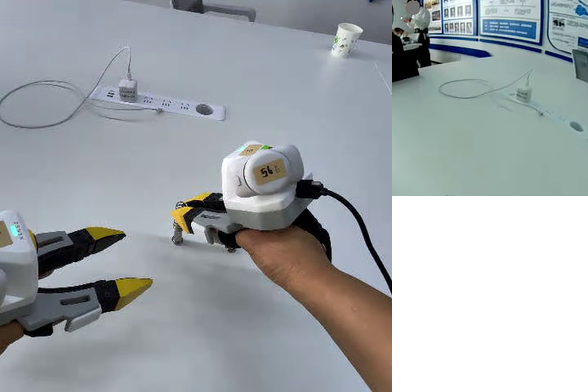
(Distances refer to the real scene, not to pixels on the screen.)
How far apart, point to point, are pixel (483, 122) and pixel (540, 29)? Roughly is fine.

212 cm

what's the gap in depth from pixel (521, 111) to pixel (540, 29)
Roughly is fine.

166 cm

Report the depth value at pixel (453, 12). Roughly is fine.

313 cm

How much further from the camera does pixel (465, 5) appear to be than pixel (548, 6)? Roughly is fine.

98 cm

the depth at pixel (483, 122)? Roughly is fine.

35 cm

is pixel (439, 35) closer than 230 cm to the camera
Return a boolean.

False

